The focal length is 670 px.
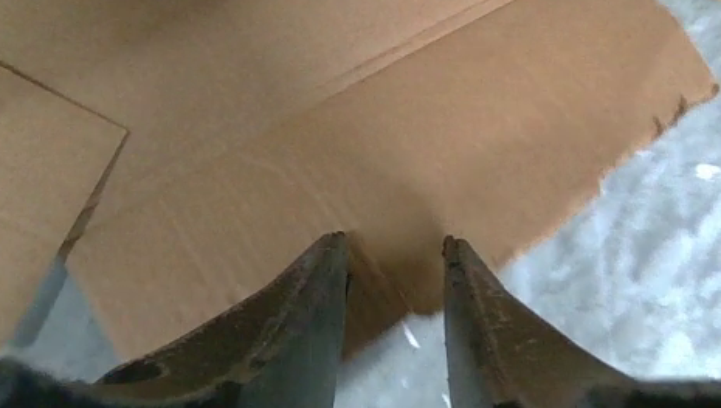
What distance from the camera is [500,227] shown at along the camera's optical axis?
0.17m

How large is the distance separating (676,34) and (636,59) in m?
0.02

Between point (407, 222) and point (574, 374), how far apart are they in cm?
9.6

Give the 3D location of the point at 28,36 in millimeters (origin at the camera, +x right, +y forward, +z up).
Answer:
(-73, 152, 37)

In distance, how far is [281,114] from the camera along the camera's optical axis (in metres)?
0.17

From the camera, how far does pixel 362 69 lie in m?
0.17

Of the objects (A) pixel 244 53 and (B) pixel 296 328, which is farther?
(A) pixel 244 53

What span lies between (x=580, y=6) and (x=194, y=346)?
0.507 feet

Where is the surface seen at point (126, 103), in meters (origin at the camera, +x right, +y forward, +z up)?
(-0.053, 0.158, 0.023)

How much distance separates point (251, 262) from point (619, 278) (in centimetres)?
11.5

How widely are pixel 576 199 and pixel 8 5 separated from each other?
0.14 m

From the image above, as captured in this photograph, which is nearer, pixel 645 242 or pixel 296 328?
pixel 296 328

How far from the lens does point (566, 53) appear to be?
0.19m

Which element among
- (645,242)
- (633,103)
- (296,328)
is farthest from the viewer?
(645,242)

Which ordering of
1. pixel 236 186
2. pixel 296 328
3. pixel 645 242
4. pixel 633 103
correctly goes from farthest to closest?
1. pixel 645 242
2. pixel 633 103
3. pixel 236 186
4. pixel 296 328

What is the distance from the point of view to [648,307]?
0.678 ft

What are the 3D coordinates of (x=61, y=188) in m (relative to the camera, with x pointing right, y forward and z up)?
(-0.065, 0.153, 0.004)

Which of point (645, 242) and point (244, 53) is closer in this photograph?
point (244, 53)

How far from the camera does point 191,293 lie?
155mm

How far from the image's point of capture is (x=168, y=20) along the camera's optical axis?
0.525ft

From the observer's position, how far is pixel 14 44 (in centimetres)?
15.2

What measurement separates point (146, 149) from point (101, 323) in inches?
1.57

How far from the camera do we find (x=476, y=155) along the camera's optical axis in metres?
0.17
